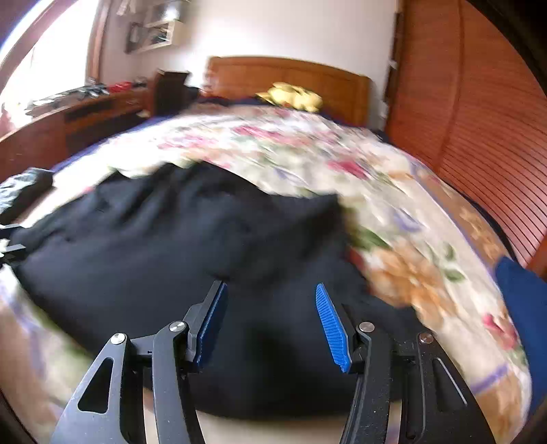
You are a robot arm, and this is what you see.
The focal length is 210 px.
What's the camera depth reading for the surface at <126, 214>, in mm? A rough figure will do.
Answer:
approx. 233 millimeters
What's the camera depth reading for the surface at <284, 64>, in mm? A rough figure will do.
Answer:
approx. 1359 millimeters
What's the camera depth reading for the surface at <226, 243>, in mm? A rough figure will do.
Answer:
approx. 219 millimeters
